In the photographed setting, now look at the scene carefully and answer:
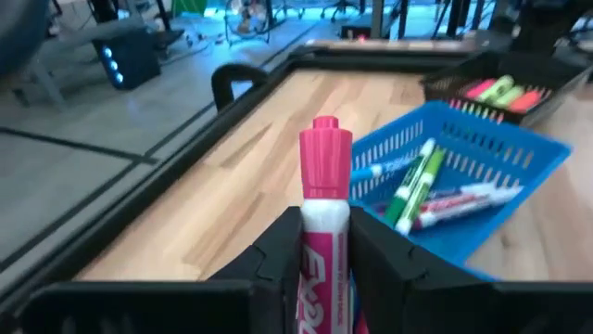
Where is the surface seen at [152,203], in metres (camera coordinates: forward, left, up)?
(0.293, 0.143, -0.033)

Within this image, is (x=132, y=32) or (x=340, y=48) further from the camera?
(x=132, y=32)

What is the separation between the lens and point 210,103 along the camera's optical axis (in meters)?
2.592

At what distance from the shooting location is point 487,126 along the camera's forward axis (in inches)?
9.69

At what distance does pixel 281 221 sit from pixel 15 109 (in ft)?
13.242

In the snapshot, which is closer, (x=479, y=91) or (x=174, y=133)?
(x=479, y=91)

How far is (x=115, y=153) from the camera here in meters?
2.079

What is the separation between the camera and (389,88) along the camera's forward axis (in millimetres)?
450

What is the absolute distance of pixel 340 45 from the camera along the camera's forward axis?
1.968ft

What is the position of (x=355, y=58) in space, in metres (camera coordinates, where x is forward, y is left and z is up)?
(0.525, -0.100, 0.194)

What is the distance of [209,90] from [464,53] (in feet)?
8.702

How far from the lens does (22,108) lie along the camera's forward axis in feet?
9.662

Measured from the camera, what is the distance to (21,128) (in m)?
2.575

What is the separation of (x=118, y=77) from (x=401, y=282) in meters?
3.622

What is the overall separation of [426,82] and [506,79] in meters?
0.118

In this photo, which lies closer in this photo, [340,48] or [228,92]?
[228,92]

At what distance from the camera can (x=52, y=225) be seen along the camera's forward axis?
1548 millimetres
